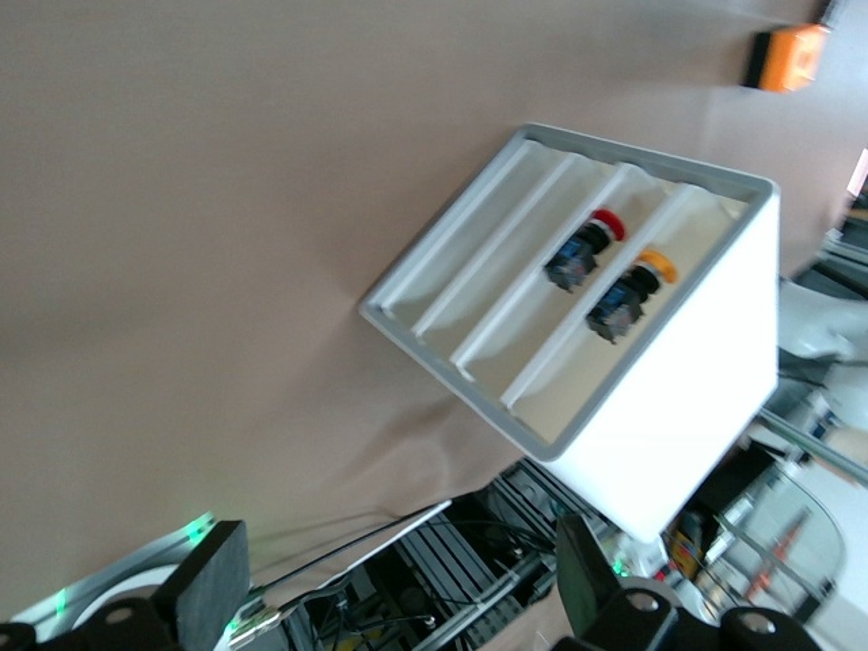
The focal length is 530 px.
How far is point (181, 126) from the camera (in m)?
0.399
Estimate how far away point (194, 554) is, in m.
0.128
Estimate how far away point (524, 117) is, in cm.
58.7
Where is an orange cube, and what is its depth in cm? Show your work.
Pixel: (791, 56)
Edges: (752, 46), (817, 65)
Span in pixels = sqrt((817 - 752)**2 + (65 - 46)**2) = 68 px
Actual span ~ 9.9 cm
Depth = focal length * actual span / span in pixels = 530 * 9.9 / 68 = 77.2 cm
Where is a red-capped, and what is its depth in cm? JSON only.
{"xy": [606, 219], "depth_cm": 47.4}
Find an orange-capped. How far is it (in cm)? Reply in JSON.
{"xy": [655, 262], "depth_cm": 43.2}
